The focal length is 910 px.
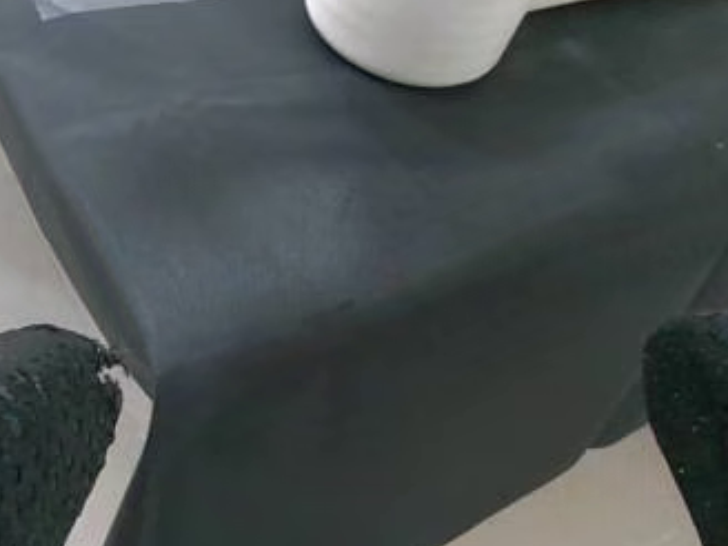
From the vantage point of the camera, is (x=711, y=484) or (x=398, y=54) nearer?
(x=711, y=484)

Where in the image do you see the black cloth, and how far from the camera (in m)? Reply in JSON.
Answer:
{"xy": [322, 258], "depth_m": 0.172}

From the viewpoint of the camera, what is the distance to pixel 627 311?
0.226 m

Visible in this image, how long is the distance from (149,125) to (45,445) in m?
0.109

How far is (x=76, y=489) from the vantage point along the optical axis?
0.091m

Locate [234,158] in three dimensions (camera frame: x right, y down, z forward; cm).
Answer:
(-2.7, -2.3, 18.1)

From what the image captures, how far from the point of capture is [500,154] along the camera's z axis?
0.671ft

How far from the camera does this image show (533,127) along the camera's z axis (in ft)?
0.698

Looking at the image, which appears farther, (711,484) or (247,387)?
(247,387)

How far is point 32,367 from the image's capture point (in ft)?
0.280

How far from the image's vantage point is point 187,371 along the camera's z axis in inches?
6.00

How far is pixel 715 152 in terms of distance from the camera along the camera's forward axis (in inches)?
9.03

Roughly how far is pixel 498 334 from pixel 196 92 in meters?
0.084

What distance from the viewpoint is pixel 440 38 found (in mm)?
198

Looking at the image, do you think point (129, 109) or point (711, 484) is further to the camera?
point (129, 109)

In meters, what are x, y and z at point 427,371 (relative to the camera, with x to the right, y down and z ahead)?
(0.013, 0.021, 0.191)

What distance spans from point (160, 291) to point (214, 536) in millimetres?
52

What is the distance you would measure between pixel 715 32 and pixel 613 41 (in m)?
0.038
